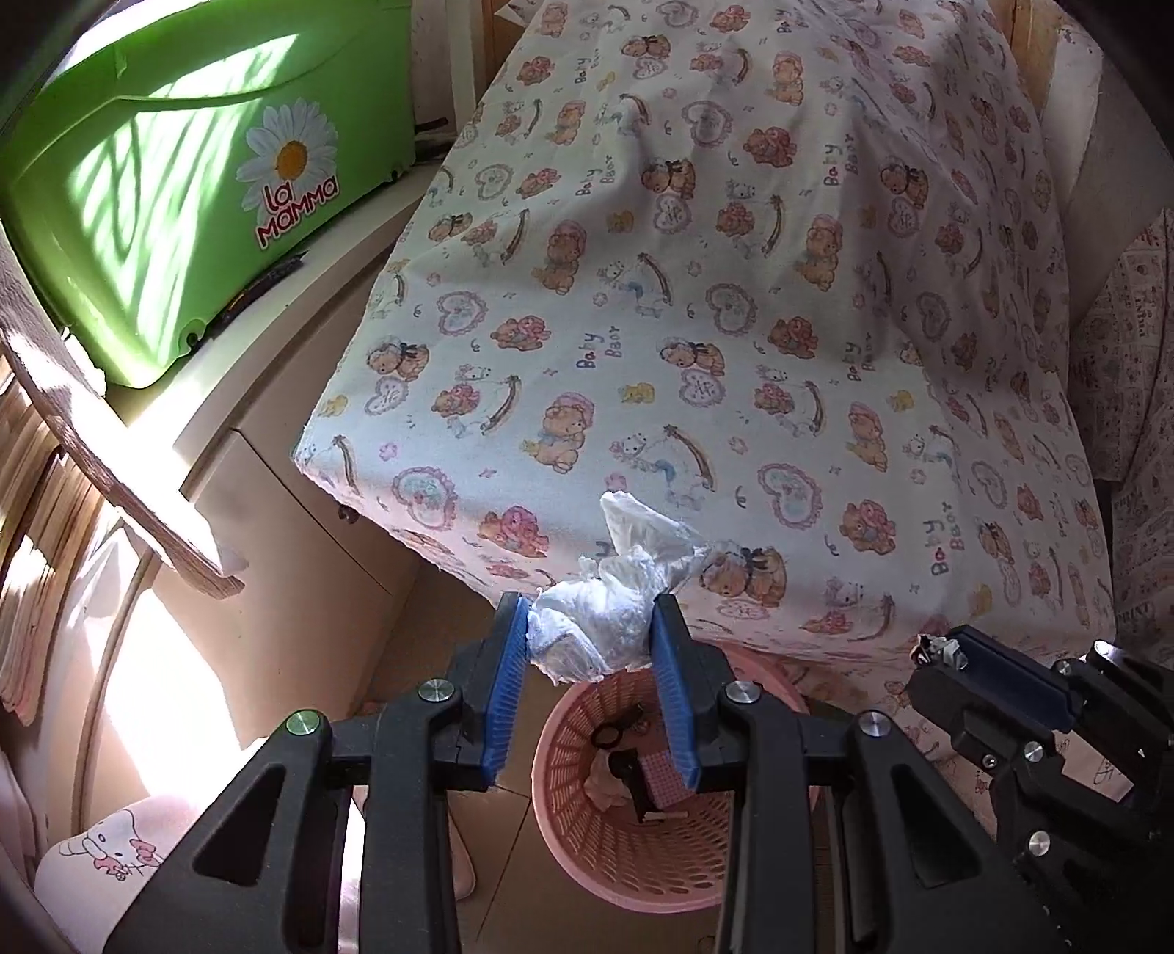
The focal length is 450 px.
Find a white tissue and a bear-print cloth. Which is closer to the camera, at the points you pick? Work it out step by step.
White tissue: pixel (588, 624), depth ≈ 11.3 cm
Bear-print cloth: pixel (735, 266), depth ≈ 25.1 cm
Depths: 11.3 < 25.1
Answer: white tissue
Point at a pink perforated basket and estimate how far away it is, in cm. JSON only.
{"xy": [666, 866], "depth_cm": 31.6}
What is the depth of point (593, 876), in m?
0.259
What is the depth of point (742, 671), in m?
0.366
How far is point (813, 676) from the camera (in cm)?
37.6
